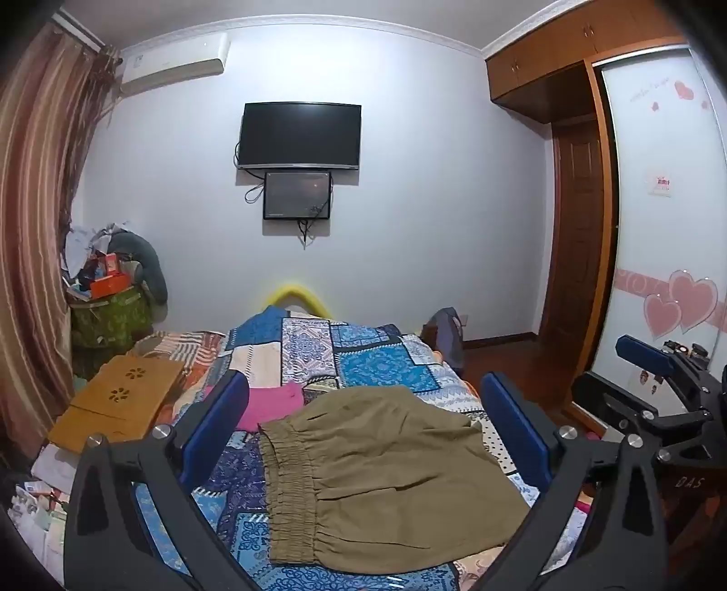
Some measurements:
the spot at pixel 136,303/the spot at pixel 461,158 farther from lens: the spot at pixel 461,158
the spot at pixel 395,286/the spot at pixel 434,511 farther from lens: the spot at pixel 395,286
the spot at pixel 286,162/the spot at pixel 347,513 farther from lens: the spot at pixel 286,162
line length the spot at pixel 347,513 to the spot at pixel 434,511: 0.11 metres
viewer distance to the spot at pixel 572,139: 1.57 metres
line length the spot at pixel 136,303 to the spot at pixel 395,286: 1.70 metres
